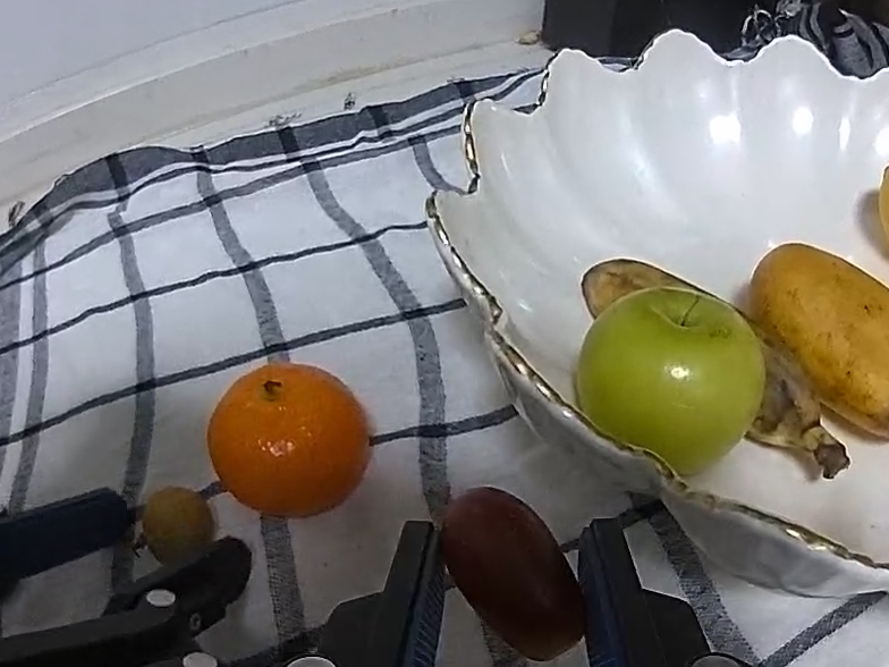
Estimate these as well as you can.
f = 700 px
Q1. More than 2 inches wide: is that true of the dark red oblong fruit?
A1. nope

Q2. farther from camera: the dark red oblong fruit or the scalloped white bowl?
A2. the scalloped white bowl

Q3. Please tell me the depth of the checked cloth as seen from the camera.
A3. 11.3 inches

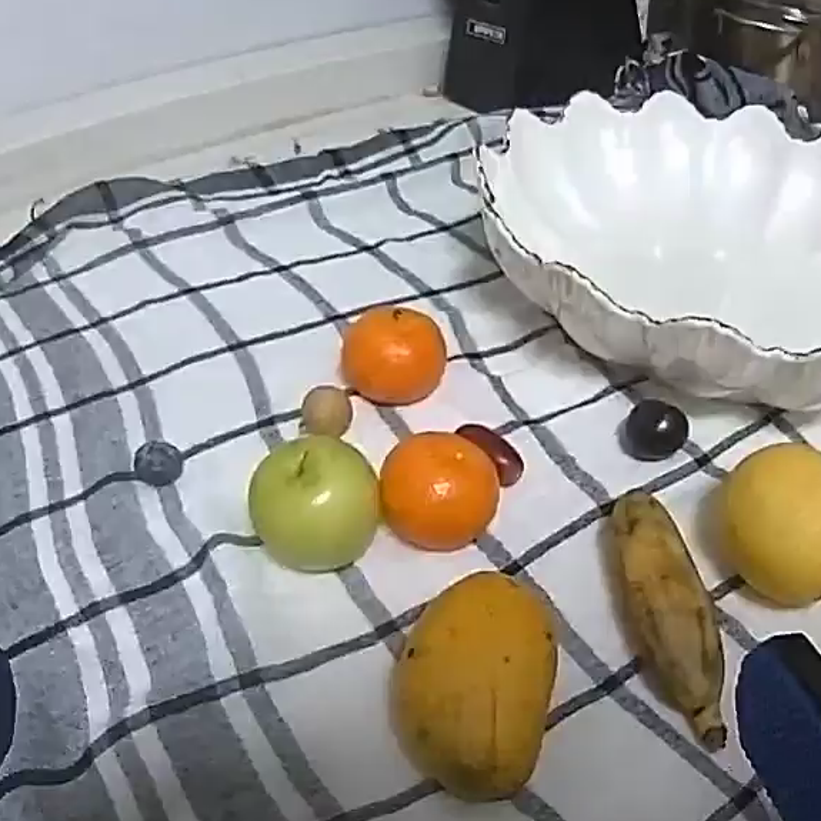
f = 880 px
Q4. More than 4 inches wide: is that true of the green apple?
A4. nope

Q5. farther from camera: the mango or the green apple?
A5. the green apple

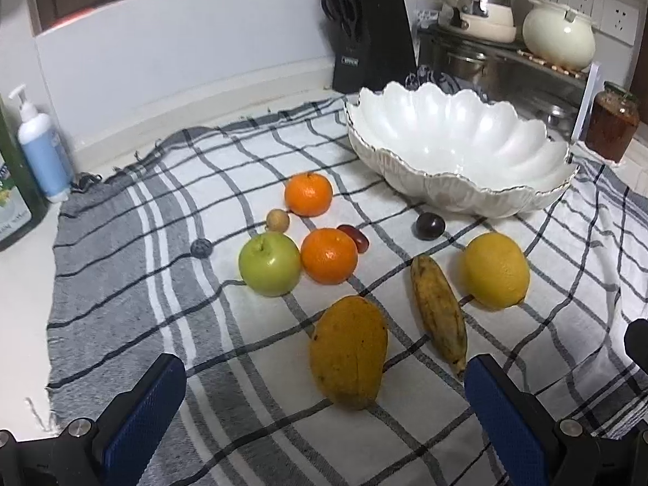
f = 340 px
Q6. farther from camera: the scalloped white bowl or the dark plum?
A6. the scalloped white bowl

